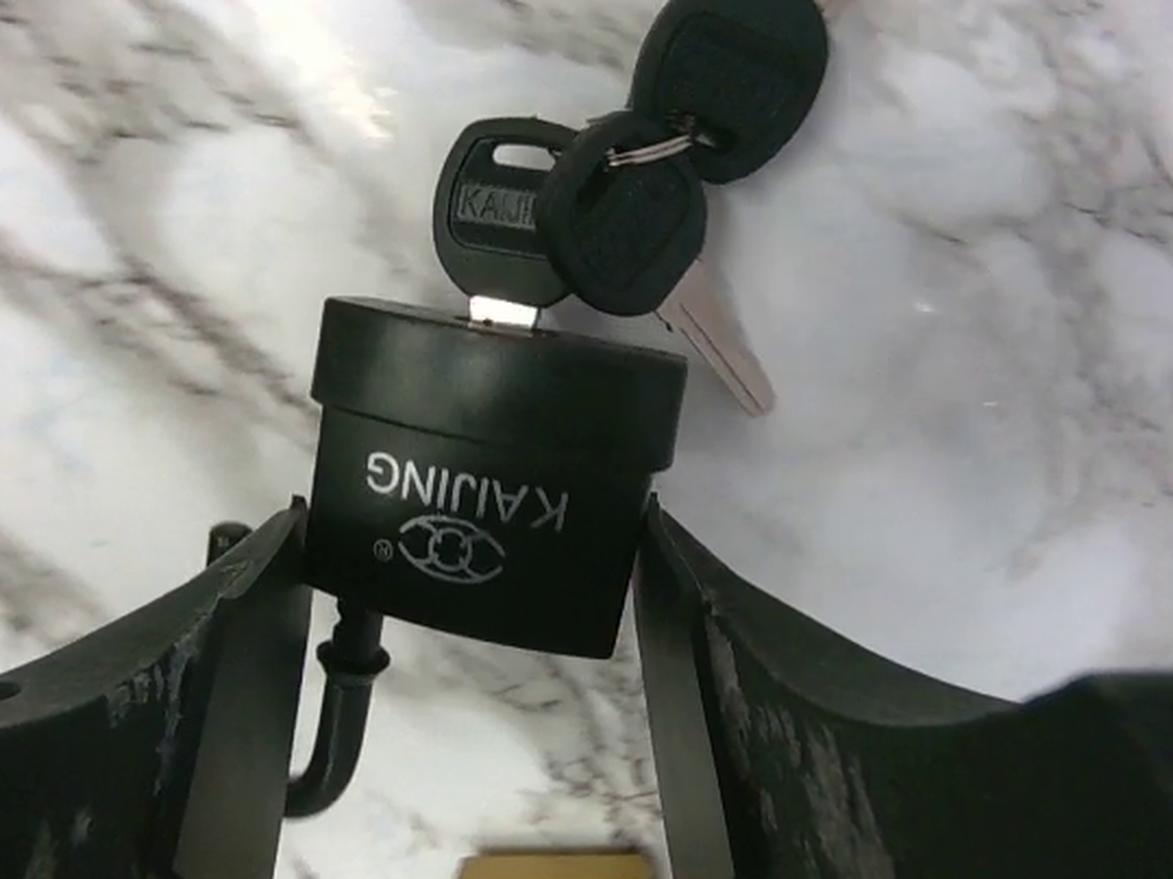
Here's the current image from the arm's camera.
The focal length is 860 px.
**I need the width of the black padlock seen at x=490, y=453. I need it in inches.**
2.0 in

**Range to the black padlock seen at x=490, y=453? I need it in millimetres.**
122 mm

